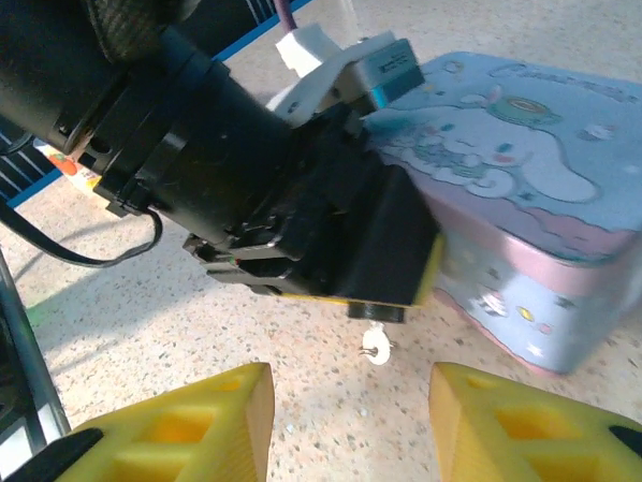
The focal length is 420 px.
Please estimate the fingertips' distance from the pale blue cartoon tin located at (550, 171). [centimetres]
12.7 cm.

